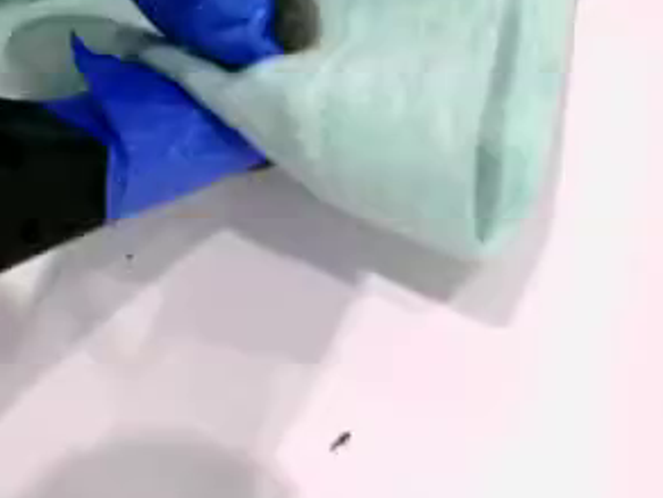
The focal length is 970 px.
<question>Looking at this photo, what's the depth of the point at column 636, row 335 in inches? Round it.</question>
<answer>Approximately 5 in.</answer>
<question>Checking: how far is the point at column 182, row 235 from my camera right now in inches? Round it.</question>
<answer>Approximately 6 in.</answer>
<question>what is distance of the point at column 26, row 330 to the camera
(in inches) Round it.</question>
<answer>Approximately 6 in.</answer>
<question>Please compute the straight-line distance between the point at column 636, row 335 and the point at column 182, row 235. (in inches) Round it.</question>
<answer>Approximately 3 in.</answer>
